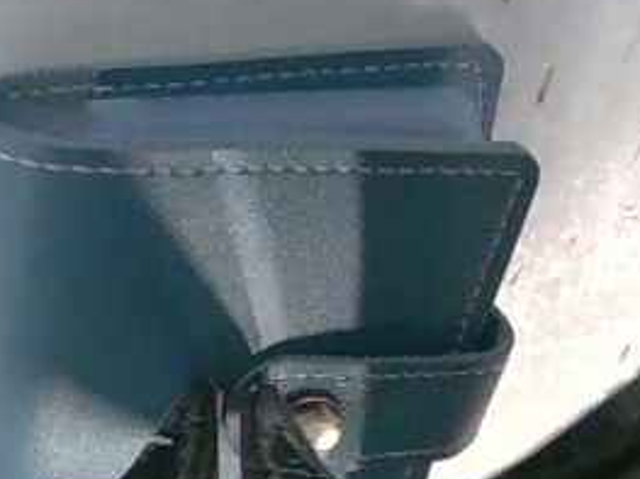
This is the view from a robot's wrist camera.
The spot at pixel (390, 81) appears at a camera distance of 14.6cm.
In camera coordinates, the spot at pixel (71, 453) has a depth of 14.3cm.
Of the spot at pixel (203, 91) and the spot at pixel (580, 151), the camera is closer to the spot at pixel (203, 91).
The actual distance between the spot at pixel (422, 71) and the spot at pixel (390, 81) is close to 0.5cm.
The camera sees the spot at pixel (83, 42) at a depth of 13.0cm.
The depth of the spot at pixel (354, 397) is 15.2cm.
